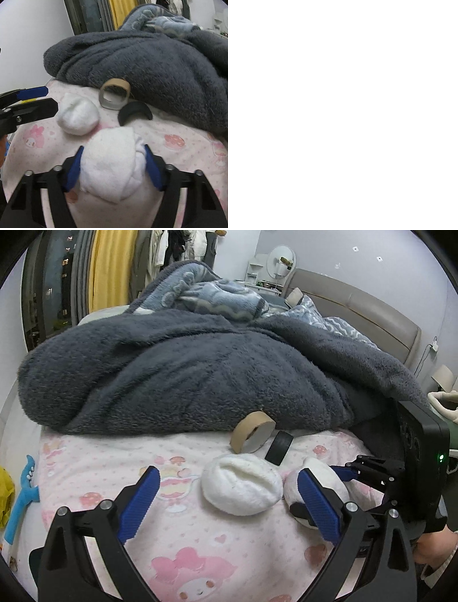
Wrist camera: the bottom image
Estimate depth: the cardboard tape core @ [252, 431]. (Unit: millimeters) 181 mm
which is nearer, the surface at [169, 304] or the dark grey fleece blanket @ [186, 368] The dark grey fleece blanket @ [186, 368]
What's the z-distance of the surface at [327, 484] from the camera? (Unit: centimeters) 14.1 cm
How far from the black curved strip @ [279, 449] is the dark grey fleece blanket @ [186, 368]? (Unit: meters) 0.140 m
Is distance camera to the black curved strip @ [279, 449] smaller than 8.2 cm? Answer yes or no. No
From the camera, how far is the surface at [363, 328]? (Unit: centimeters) 106.5 cm
